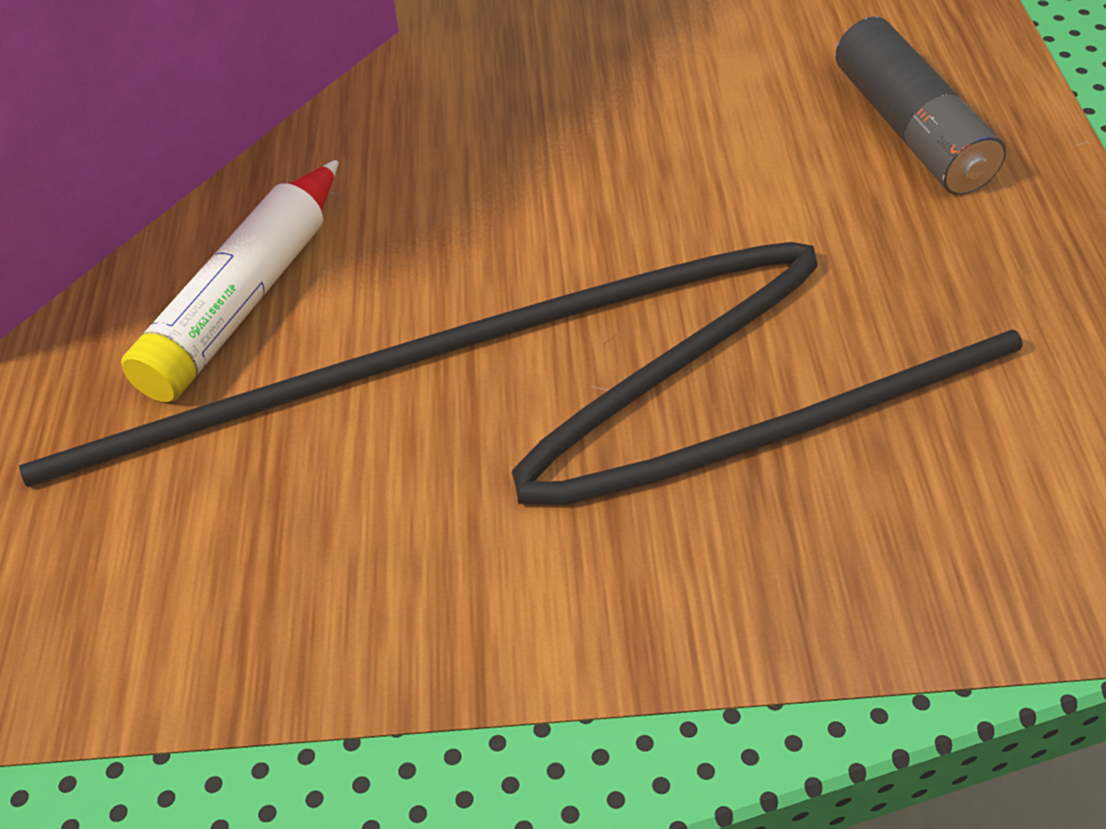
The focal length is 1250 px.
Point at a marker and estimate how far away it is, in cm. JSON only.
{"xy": [228, 287], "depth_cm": 34.6}
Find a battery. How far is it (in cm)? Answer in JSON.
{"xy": [920, 106], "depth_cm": 38.2}
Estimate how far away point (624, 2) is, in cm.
46.0
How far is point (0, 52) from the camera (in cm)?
32.1
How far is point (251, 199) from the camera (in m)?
0.40
